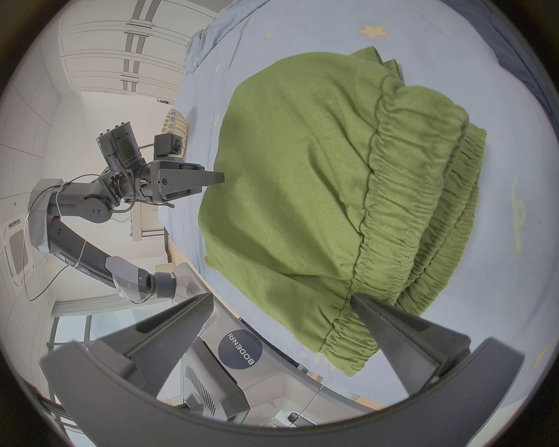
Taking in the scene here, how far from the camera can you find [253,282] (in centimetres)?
13.7

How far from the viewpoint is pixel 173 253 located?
2.574 m

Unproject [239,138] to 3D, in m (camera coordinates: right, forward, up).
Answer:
(-0.048, 0.166, 0.105)

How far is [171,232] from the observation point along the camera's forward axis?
0.565 meters

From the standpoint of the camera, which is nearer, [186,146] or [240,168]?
[240,168]

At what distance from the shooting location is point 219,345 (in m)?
0.215

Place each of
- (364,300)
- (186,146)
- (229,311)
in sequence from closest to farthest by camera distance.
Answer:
(364,300), (229,311), (186,146)

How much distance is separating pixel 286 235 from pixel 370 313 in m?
0.084

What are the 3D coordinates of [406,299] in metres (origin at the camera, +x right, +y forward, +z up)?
(0.093, 0.081, -0.055)

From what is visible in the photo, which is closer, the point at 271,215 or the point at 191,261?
the point at 271,215

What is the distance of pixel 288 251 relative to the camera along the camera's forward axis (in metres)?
0.125

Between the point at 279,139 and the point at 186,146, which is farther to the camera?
the point at 186,146

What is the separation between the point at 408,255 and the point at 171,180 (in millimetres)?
214

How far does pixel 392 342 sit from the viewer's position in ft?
0.156

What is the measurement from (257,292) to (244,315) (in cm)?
13.8

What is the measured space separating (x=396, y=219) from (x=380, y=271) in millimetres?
33

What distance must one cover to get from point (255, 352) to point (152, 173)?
0.306 metres

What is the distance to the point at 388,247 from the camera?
0.075 metres

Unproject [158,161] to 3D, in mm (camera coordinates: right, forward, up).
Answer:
(-139, 137, 73)

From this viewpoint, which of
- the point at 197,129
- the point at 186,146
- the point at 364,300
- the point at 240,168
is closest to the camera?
the point at 364,300

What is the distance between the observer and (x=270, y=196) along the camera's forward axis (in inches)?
5.51

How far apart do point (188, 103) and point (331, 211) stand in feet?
2.548

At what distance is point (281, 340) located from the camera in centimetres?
17.7
